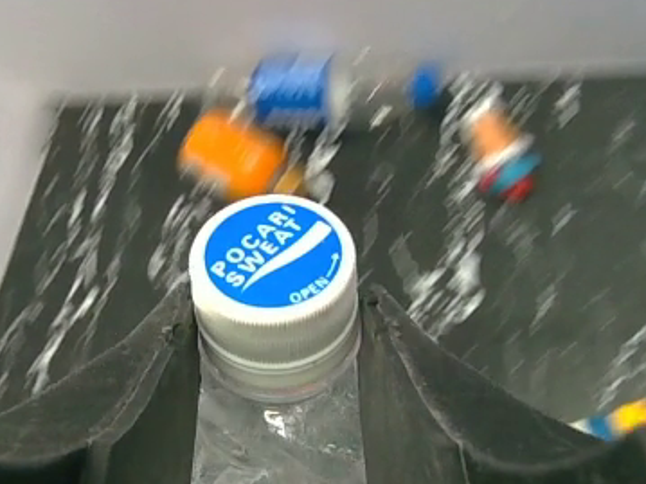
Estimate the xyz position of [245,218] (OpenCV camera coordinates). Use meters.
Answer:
(-0.015, -0.005, 0.140)

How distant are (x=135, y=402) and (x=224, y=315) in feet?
0.126

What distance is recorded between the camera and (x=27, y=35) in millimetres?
730

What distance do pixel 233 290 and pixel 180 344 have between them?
0.019m

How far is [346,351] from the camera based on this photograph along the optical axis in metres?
0.138

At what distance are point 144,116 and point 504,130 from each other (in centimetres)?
41.6

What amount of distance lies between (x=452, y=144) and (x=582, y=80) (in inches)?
4.61

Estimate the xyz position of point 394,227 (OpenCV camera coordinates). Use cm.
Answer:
(6.1, -1.3, 61.0)

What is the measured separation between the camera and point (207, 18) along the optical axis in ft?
2.080

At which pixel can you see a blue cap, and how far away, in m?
[274, 259], 0.132 m

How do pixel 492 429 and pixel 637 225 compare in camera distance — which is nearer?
pixel 492 429

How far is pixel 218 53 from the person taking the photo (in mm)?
686

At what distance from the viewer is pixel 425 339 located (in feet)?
0.374

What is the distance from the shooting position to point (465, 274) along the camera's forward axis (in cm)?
57.1

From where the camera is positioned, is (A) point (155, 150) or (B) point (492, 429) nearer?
(B) point (492, 429)

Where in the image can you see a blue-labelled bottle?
(292, 87)

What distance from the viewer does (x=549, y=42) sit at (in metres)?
0.567

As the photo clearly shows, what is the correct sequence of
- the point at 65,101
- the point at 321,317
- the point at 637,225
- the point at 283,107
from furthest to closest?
1. the point at 65,101
2. the point at 283,107
3. the point at 637,225
4. the point at 321,317

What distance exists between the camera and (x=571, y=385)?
1.674 ft

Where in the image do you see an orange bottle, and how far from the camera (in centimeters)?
(236, 153), 63.2 centimeters
